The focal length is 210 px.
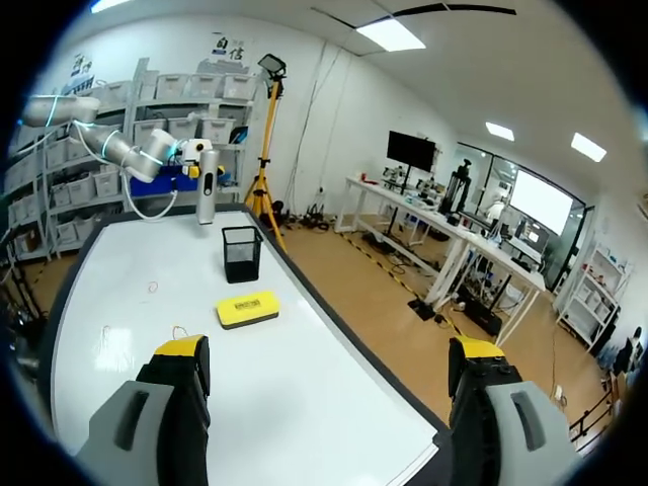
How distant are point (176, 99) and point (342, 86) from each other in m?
2.172

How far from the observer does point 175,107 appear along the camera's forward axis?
1236 millimetres

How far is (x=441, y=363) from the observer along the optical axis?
1193 millimetres

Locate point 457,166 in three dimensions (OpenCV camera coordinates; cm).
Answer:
(343.8, -218.4, 469.6)

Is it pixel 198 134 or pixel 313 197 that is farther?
pixel 313 197

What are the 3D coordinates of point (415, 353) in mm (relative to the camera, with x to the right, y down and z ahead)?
(601, 737, 1268)

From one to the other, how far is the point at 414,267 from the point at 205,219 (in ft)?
7.780

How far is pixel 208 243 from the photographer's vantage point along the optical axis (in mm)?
523

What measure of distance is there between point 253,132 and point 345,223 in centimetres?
181.6

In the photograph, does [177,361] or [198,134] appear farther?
[198,134]

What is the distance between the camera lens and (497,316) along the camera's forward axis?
5.528 feet

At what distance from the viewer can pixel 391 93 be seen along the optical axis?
2.819 meters

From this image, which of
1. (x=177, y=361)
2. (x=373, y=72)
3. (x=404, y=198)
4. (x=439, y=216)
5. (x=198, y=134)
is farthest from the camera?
(x=373, y=72)

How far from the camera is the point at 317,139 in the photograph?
2598 mm

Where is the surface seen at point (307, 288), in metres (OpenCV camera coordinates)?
(-0.049, 0.090, 0.470)

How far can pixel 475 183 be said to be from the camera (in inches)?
172.78

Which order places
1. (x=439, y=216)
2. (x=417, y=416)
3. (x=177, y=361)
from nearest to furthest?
(x=177, y=361)
(x=417, y=416)
(x=439, y=216)

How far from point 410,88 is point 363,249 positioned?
10.528ft

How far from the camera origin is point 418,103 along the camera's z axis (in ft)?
10.606

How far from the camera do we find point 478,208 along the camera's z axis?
439.5 centimetres

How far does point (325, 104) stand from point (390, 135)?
97.3cm

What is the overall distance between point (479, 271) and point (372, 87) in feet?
10.118

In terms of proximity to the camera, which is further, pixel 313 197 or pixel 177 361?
pixel 313 197
